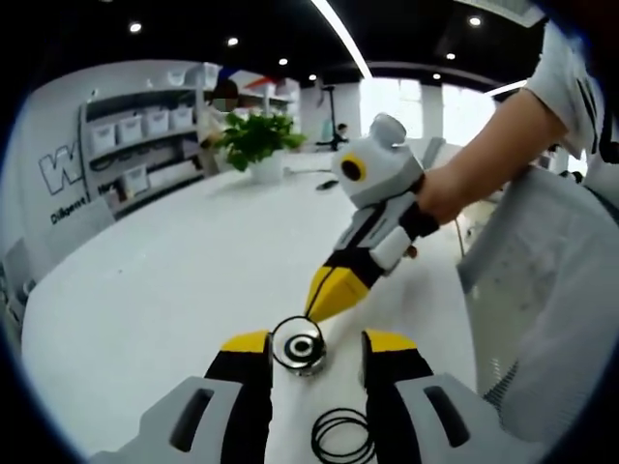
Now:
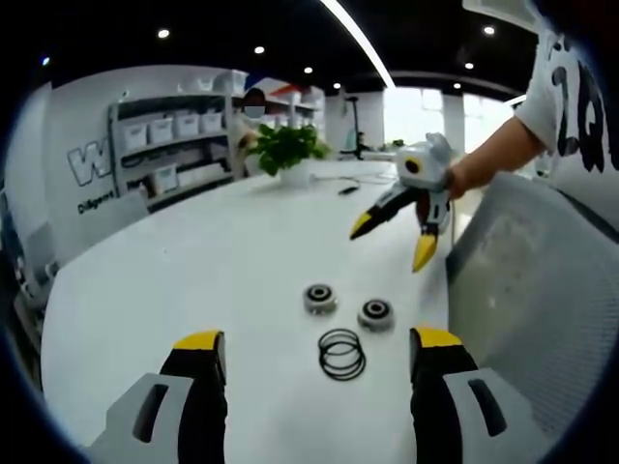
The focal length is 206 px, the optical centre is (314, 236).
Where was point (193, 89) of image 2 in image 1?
[164, 84]
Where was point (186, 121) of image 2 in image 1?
[155, 118]
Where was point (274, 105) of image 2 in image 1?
[247, 98]
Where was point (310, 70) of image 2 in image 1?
[286, 61]
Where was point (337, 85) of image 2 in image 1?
[312, 77]
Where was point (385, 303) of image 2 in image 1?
hidden
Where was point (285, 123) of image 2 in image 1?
[258, 114]
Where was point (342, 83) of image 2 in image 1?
[318, 75]
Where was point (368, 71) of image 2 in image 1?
[345, 62]
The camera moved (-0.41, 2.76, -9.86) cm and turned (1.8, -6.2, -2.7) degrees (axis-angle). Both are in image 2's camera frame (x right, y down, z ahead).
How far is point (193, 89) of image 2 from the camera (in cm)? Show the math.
In image 1: (164, 84)
Lens distortion: too large to triangulate
Depth: about 162.0 cm
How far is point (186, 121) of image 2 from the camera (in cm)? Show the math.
In image 1: (155, 118)
Lens distortion: too large to triangulate
Depth: about 165.2 cm
